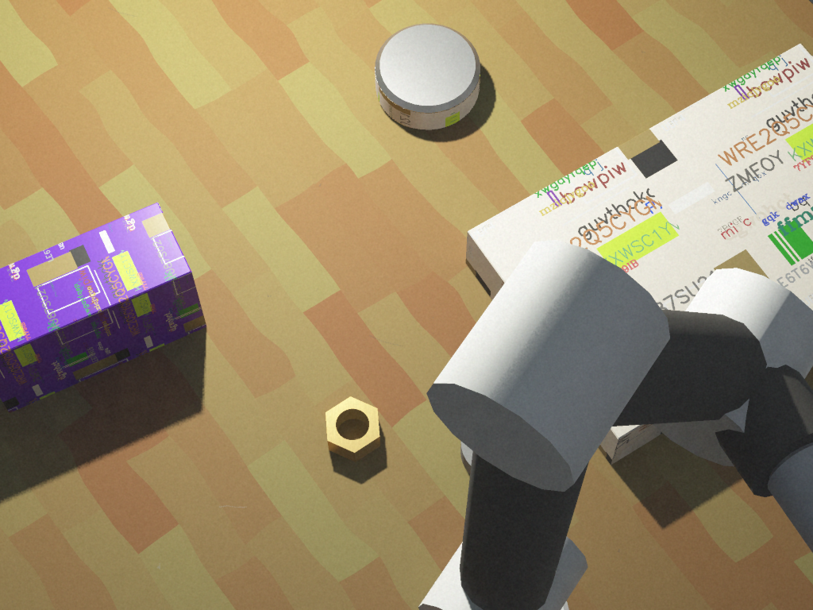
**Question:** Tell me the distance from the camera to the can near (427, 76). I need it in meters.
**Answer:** approximately 1.37 meters

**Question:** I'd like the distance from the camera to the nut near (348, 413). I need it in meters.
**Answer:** approximately 1.27 meters

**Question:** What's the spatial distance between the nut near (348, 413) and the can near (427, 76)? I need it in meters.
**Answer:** approximately 0.29 meters

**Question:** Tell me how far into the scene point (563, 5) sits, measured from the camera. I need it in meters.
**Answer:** approximately 1.44 meters

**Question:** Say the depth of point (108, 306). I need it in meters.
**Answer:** approximately 1.22 meters

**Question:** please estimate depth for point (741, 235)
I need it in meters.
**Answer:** approximately 1.29 meters

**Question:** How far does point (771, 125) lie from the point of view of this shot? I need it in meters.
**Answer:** approximately 1.33 meters

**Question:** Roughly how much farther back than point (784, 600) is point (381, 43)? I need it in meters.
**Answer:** approximately 0.20 meters

